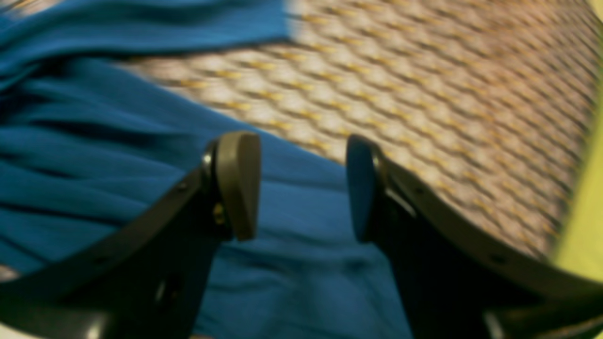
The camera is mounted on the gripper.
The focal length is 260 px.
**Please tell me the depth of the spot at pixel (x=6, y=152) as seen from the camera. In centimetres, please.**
16.6

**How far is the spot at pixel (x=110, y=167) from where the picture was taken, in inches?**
7.0

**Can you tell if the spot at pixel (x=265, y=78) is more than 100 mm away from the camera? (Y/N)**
Y

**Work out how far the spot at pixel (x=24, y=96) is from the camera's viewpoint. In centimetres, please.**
17.1

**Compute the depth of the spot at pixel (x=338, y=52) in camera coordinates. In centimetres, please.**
22.7

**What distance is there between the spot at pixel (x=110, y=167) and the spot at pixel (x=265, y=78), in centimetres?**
13.1

